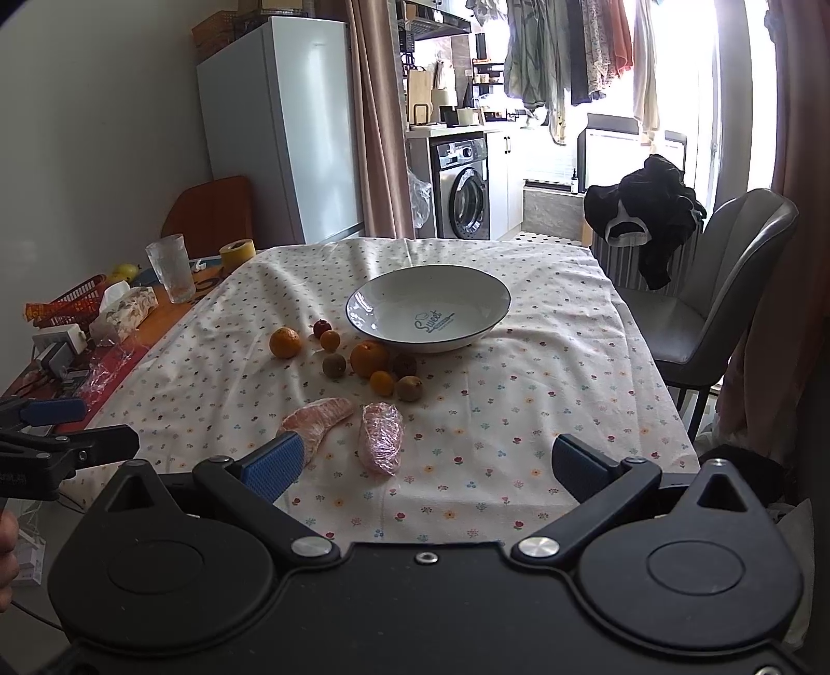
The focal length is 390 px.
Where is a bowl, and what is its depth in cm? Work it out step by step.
Position in the image: (428, 308)
Endpoints: (345, 308), (509, 308)
Span in pixels = 509 − 345 = 164 px
Actual span ≈ 20.2 cm
Distance = focal length × actual span / span in pixels = 390 × 20.2 / 164 = 48.0 cm
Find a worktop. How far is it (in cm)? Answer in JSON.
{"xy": [545, 374], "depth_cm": 40.0}
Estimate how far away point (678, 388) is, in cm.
90.9
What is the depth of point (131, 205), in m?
1.091
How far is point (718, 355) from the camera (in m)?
0.799
